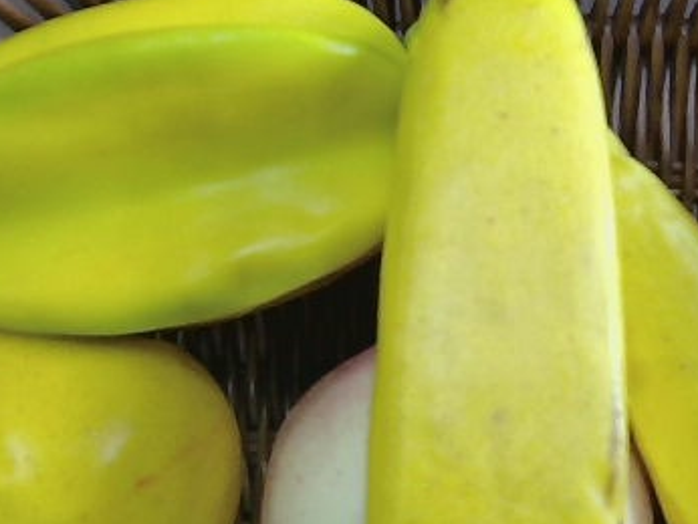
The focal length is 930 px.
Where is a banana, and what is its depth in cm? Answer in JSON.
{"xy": [497, 426], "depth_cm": 12.9}
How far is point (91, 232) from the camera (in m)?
0.162
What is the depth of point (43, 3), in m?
0.185
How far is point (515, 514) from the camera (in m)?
0.128
